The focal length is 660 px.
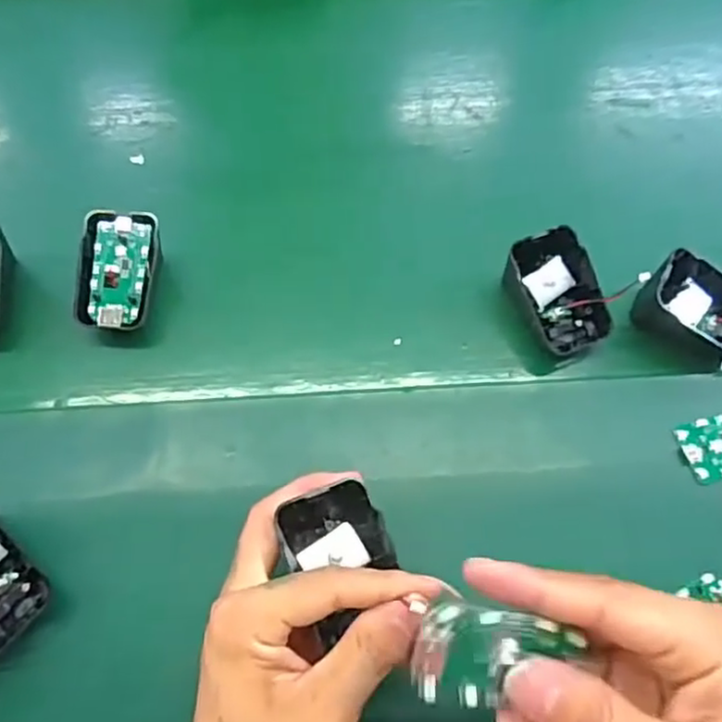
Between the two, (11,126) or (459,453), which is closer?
(459,453)

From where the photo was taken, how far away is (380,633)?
0.254 metres

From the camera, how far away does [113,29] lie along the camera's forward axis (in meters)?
0.508

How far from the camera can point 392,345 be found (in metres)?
0.393

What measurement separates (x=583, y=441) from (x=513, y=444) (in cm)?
3.8

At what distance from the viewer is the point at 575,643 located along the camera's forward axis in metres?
0.238

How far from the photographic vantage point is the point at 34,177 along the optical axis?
1.424ft

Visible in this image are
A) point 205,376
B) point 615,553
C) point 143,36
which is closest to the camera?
point 615,553

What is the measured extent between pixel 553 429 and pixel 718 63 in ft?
1.082

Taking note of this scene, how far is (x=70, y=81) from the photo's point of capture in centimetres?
48.0

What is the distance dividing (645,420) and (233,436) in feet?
0.741

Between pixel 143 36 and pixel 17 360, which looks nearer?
pixel 17 360

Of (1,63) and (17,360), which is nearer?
(17,360)

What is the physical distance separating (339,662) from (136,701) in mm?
153

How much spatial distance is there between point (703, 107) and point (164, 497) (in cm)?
45.3

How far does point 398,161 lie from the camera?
0.499 meters

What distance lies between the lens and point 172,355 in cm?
38.8

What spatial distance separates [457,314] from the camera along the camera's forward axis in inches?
15.96

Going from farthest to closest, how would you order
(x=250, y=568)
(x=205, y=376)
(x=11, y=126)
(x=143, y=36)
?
(x=143, y=36)
(x=11, y=126)
(x=205, y=376)
(x=250, y=568)

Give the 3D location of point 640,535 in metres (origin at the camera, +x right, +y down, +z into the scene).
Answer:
(0.141, 0.088, 0.345)

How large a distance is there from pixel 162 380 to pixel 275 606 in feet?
0.563

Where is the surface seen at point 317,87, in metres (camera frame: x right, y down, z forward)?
(-0.037, -0.227, 0.531)

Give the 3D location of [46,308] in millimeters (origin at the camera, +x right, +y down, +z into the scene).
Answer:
(-195, -33, 398)
